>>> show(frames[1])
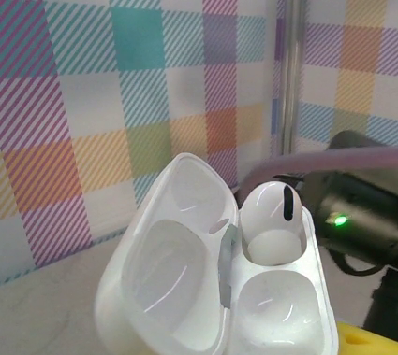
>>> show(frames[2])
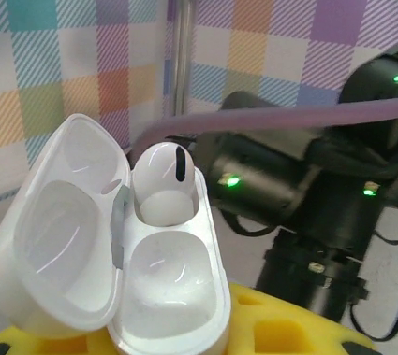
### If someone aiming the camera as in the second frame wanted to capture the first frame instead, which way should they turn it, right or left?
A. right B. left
B. left

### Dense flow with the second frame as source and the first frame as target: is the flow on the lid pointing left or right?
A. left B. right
B. right

